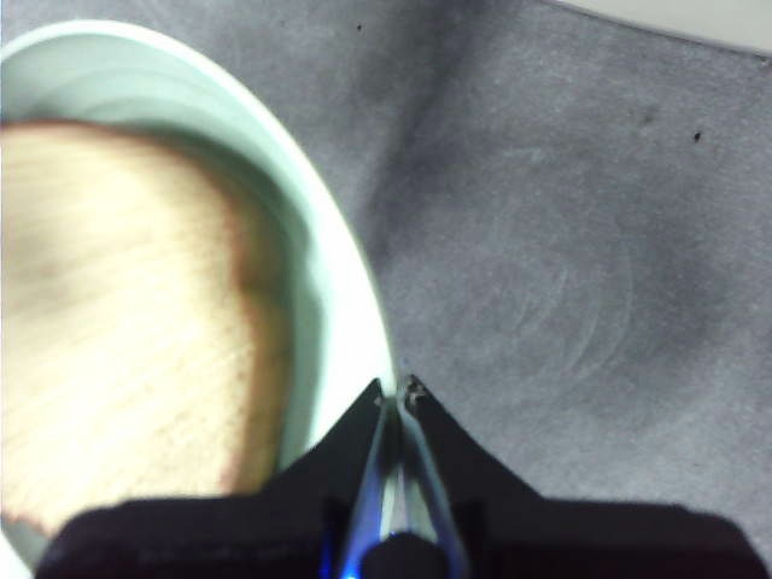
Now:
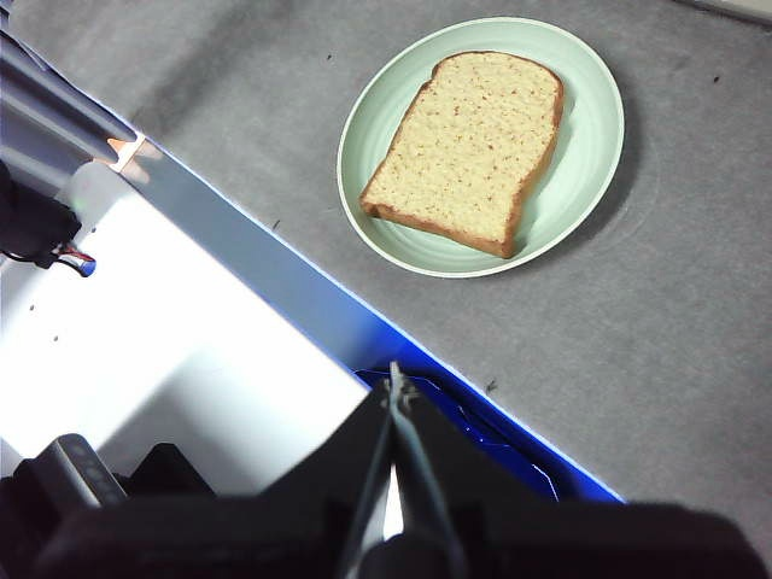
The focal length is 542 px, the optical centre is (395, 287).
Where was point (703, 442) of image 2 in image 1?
out of view
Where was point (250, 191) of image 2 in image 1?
hidden
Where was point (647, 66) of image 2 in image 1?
[603, 124]
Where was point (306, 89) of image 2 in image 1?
hidden
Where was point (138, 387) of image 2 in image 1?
hidden
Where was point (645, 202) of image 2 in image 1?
[618, 317]
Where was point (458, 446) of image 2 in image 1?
on the gripper
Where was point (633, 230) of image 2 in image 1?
[607, 358]
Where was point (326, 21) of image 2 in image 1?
hidden
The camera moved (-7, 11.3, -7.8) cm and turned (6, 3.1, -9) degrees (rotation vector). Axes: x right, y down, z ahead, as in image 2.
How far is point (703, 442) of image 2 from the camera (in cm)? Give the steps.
Match in image 1: out of view, so can't triangulate
Estimated depth ≈ 30.1 cm
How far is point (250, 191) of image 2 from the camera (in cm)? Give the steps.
Match in image 1: hidden, so can't triangulate
Estimated depth ≈ 46.2 cm
